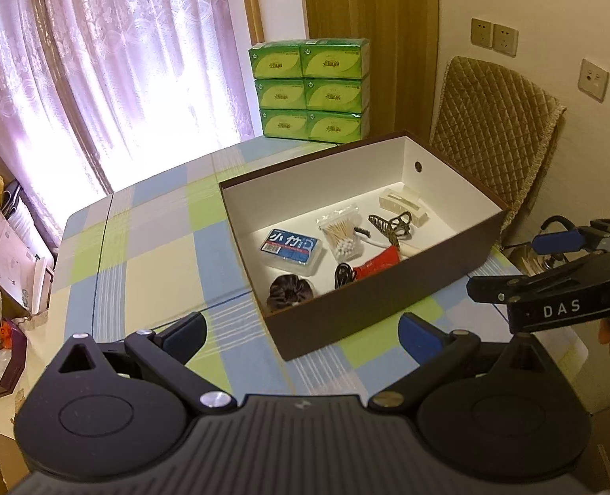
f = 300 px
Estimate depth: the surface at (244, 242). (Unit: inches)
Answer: 19.3
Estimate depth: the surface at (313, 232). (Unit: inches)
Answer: 19.4
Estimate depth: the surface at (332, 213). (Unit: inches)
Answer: 19.3
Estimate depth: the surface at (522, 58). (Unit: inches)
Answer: 20.6
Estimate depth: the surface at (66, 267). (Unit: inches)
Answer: 19.3
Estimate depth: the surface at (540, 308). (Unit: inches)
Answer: 4.2
